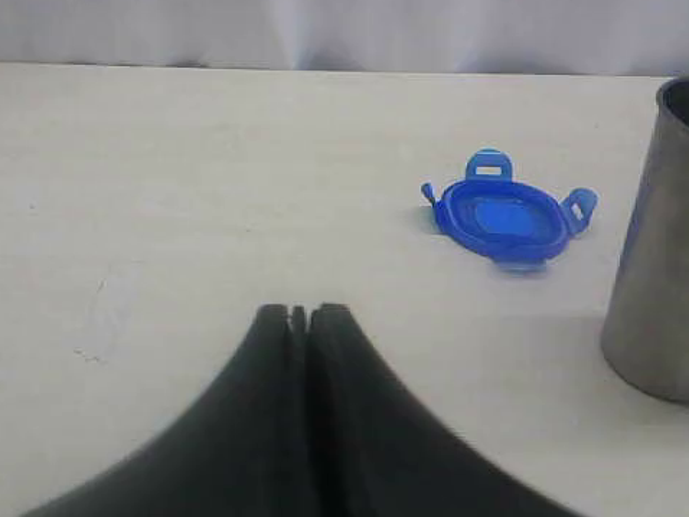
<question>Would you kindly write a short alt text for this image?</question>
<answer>Dark gripper fingers reach over a pale table with a blue lid and a metallic container.</answer>
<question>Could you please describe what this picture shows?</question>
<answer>A pale tabletop holds a blue plastic lid with tabs and, at the right edge, a grey metallic container, with dark gripper fingers in the foreground.</answer>
<question>When you look at this picture and think about how far things are from the camera, which would you say is nearer, point (x=172, y=26) or point (x=363, y=252)?</question>
<answer>Point (x=363, y=252)</answer>
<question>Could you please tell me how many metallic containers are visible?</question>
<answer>There is one metallic container visible.</answer>
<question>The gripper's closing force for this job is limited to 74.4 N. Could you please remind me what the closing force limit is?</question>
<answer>The closing force limit is 74.4 N.</answer>
<question>If you measured straight from the bright-blue plastic lid at (x=505, y=215) to point (x=198, y=151) with a ruler, what would you get?</question>
<answer>0.233 meters</answer>
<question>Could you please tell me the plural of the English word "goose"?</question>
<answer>Geese</answer>
